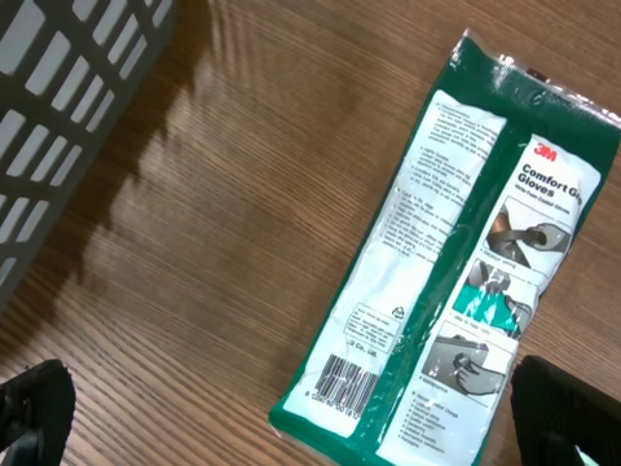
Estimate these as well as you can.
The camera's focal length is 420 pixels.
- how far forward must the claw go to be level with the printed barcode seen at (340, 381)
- approximately 0.129 m
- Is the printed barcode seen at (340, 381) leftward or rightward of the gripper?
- right
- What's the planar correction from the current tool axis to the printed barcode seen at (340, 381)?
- right: 0.030 m, down: 0.130 m
